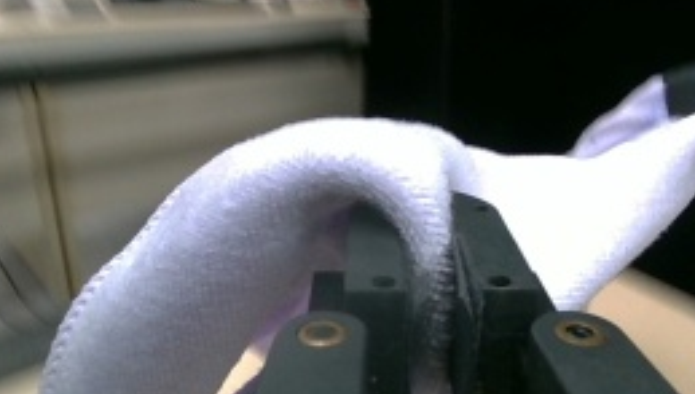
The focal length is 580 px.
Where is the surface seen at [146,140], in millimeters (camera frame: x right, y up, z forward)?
(-529, 148, 1550)

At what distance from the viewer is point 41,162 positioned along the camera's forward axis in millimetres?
1370

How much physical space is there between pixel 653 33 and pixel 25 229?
1.439 metres

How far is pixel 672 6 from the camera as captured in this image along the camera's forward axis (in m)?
1.062

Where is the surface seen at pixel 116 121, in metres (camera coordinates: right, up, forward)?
(-0.577, 0.188, 1.474)

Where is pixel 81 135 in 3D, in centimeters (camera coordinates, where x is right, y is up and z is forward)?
(-64.0, 14.9, 142.1)

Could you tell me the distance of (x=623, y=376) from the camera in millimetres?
61

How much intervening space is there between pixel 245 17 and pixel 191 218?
154.1cm

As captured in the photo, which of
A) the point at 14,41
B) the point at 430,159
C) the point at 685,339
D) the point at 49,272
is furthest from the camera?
the point at 49,272

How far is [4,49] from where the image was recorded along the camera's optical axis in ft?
3.964

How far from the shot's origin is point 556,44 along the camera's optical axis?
1257 millimetres

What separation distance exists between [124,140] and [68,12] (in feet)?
1.076

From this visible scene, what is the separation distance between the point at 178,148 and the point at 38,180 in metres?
0.370

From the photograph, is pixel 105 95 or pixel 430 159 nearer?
pixel 430 159

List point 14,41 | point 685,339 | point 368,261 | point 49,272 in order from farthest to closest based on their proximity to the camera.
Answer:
1. point 49,272
2. point 14,41
3. point 685,339
4. point 368,261

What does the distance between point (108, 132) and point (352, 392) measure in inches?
60.65

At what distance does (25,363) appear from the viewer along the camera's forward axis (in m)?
1.363

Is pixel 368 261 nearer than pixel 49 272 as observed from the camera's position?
Yes

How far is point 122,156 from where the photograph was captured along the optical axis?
1.518 m

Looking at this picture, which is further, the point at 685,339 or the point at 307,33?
the point at 307,33

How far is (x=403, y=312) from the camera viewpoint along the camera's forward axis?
0.077 m

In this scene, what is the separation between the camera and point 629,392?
0.059 metres
